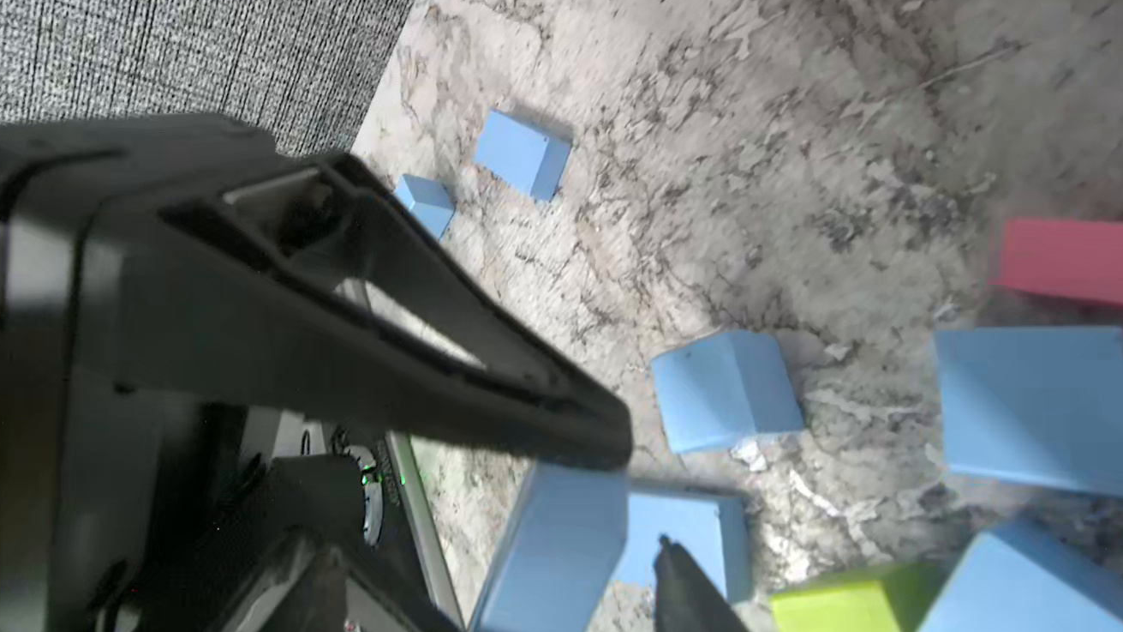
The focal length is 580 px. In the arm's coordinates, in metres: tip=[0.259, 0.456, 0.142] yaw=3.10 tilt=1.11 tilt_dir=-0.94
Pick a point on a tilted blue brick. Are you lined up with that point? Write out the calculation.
Tilted blue brick: pixel (528, 610)
Going straight down, the gripper lands at: (844, 530)
Gap right in the image ≈ 0.009 m, ignoring height (the point only appears left of the landing spot because of the viewpoint)
Gap up in the image ≈ -0.002 m
Image right, in the arm's axes = (cos(yaw), sin(yaw)) = (cos(3.10), sin(3.10)) = (-0.999, 0.042)
Image up, in the arm's axes = (-sin(yaw), cos(yaw)) = (-0.042, -0.999)
Move = gap right × image right + gap up × image up = 0.009 × (-0.999, 0.042) + (-0.002) × (-0.042, -0.999) = (-0.009, 0.002) m
Target = tip + move = (0.259, 0.456) + (-0.009, 0.002) = (0.250, 0.458) m
Distance to move = √((-0.009)² + 0.002²) = 0.009 m
Lined up (within 0.02 m)? 0.009 < 0.02, so yes
